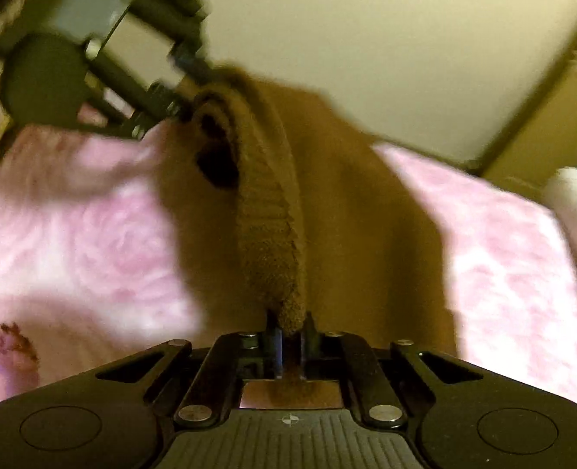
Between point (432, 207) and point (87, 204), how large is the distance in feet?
1.20

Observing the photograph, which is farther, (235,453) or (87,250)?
(87,250)

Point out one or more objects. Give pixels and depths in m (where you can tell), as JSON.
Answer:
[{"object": "pink cover", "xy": [74, 237], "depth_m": 0.199}, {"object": "hem", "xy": [269, 219]}]

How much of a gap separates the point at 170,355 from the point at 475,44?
4.553ft

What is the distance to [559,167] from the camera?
124.9 cm

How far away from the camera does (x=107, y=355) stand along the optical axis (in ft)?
0.55

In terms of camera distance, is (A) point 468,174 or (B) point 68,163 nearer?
(B) point 68,163

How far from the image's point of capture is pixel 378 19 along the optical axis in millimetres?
903

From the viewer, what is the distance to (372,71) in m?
1.08

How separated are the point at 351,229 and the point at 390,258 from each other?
1.44 inches

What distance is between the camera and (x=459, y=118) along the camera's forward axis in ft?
4.12

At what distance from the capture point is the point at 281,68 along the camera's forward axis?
41.89 inches

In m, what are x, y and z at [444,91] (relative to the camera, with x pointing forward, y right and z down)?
(1.141, 0.653, -0.605)

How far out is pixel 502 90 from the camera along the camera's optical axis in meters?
1.09

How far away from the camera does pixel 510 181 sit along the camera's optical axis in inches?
53.06

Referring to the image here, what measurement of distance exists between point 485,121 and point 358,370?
1.60 m

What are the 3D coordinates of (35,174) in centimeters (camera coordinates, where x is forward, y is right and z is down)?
(20.8, -21.6, -5.3)

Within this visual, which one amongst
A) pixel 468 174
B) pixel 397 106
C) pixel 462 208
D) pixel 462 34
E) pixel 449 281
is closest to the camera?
pixel 449 281
